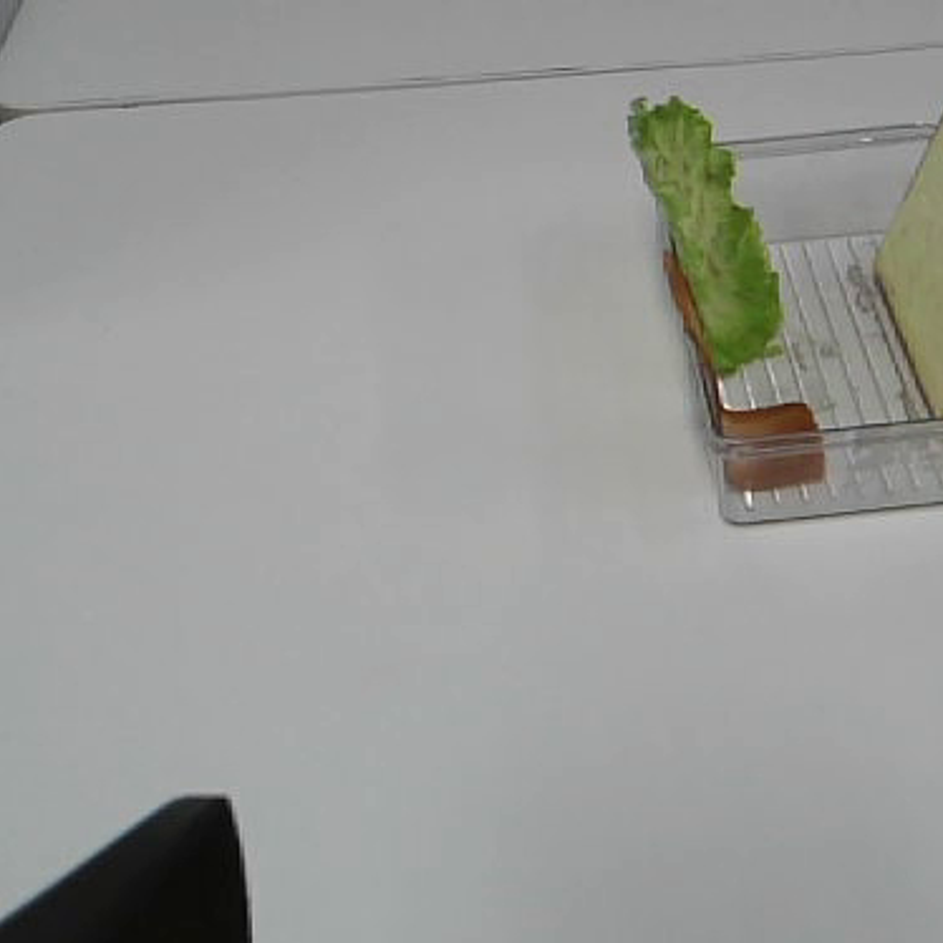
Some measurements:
Q1. Quick one: depth of the tray at (825, 190)? A rough figure will do.
A1. 575 millimeters

Q2. What is the length of the lettuce at its widest or tallest, whichever is longer? A rough figure will do.
A2. 109 millimeters

Q3. If you stretched a string from the tray at (825, 190) straight to the lettuce at (719, 240), how long would it be? A rough figure will do.
A3. 82 millimeters

